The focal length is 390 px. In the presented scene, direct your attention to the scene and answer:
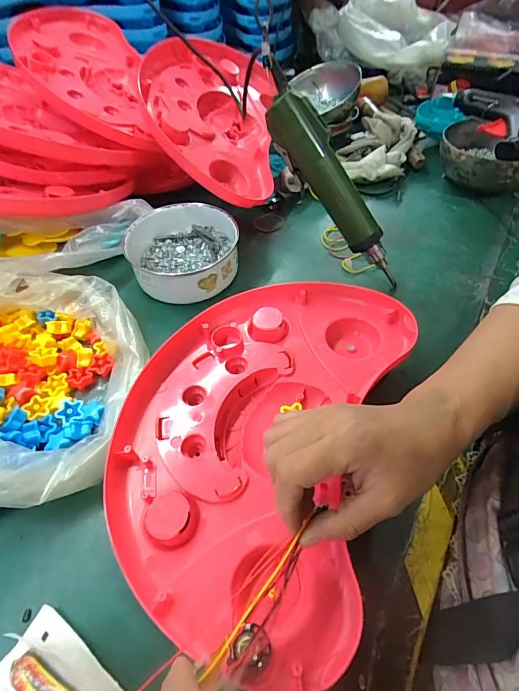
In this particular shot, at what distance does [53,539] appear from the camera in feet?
1.06

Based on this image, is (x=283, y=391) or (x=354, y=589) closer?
(x=354, y=589)

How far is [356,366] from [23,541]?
32.8cm

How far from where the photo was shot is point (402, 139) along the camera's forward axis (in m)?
0.64

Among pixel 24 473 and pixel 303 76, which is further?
pixel 303 76

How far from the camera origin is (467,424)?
10.26 inches

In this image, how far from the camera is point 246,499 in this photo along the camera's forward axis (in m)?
0.30

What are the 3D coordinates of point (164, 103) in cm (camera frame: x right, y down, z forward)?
(-12.0, -30.4, 48.7)

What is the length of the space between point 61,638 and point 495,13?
1.11 metres

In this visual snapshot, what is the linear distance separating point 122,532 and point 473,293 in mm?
462

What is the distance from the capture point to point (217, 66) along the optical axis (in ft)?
1.82

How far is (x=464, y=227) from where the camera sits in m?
0.56

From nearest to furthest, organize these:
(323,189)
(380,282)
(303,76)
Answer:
(323,189) → (380,282) → (303,76)

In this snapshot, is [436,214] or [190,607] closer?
[190,607]

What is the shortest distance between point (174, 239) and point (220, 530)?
38.9 centimetres

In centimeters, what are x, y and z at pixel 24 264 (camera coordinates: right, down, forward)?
(-25.2, -8.8, 41.6)

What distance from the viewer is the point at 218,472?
31.7 centimetres

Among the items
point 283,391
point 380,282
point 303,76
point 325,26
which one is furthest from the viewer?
point 325,26

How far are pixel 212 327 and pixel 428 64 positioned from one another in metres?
0.72

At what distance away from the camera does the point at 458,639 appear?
260 mm

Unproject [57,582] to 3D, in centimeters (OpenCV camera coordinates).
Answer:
(-15.8, 18.5, 30.2)

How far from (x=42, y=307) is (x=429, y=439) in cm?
40.3

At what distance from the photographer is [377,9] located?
0.78 m
